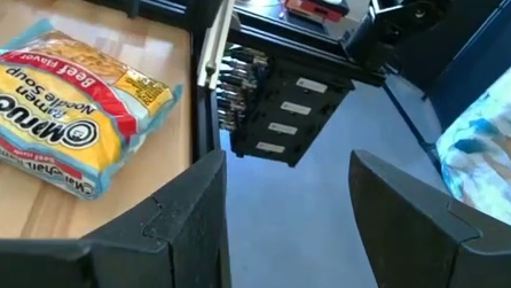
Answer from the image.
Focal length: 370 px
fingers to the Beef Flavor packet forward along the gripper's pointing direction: 12.3 cm
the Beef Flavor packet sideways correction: left by 14.1 cm
